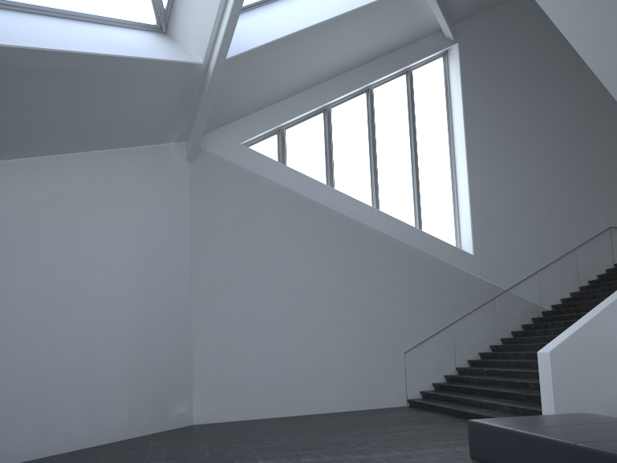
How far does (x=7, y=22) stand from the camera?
994cm

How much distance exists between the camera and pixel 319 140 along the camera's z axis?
17.8 meters

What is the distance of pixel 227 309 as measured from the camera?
15.3m

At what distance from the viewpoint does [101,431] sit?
12.0 meters

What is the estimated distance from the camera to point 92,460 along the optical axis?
10.1 m

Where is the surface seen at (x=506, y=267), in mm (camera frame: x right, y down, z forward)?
(5314, 968, 18948)

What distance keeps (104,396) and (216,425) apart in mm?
2890

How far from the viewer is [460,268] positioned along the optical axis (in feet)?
60.0

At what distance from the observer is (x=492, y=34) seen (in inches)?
791

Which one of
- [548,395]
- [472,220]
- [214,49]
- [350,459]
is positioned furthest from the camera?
[472,220]

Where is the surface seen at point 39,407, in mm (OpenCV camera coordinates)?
(-4026, 2635, 10711)

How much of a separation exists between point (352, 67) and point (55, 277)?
31.1 ft

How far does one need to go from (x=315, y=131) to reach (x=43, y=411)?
380 inches

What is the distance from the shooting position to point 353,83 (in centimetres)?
1773

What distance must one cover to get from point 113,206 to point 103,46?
114 inches

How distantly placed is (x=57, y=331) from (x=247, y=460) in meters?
3.88

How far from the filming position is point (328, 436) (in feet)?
38.6

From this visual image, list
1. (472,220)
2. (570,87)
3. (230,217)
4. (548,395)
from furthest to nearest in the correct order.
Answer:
(570,87) → (472,220) → (230,217) → (548,395)

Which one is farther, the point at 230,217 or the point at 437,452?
the point at 230,217

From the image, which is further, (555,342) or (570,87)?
(570,87)

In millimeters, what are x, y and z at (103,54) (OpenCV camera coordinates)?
(-3164, -2720, 11093)

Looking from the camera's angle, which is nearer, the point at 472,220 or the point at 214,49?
the point at 214,49

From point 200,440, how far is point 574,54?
16348 mm
